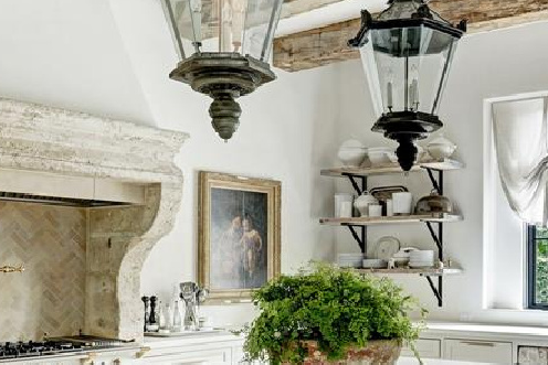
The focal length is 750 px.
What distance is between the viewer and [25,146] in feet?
13.7

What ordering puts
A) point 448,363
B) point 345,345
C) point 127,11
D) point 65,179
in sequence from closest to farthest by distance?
point 345,345 → point 448,363 → point 65,179 → point 127,11

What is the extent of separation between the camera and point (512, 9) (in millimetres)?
4734

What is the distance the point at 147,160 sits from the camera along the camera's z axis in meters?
4.72

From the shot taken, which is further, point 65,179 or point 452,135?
point 452,135

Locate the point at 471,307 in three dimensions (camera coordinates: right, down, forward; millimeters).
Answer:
(1566, 991, 5748)

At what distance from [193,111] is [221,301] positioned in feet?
4.58

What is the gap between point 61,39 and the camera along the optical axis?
4.48 metres

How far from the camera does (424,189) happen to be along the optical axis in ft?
20.1

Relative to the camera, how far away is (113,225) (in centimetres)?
497

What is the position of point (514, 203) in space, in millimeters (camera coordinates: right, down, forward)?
(1861, 154, 5613)

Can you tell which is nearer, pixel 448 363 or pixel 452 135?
pixel 448 363

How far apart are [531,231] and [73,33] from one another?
3539mm

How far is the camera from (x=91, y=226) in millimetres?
5111

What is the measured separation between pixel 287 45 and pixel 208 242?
1.69 metres

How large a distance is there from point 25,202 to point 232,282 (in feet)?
5.23

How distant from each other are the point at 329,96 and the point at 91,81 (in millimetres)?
2671

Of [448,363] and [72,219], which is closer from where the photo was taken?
[448,363]

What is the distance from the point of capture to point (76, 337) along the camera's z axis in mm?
4878

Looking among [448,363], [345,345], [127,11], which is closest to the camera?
[345,345]

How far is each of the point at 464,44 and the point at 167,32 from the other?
7.55 feet

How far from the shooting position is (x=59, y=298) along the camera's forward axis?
4930 mm

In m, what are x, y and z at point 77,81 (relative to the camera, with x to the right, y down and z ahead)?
(-1.06, -0.55, 4.48)
